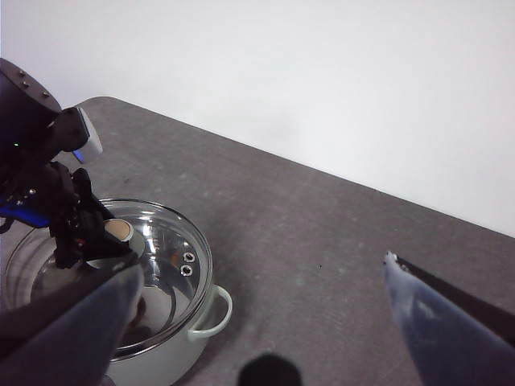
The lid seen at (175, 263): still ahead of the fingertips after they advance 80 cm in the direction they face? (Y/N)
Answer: N
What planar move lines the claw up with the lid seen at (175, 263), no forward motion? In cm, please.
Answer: left 12.7 cm, down 21.5 cm
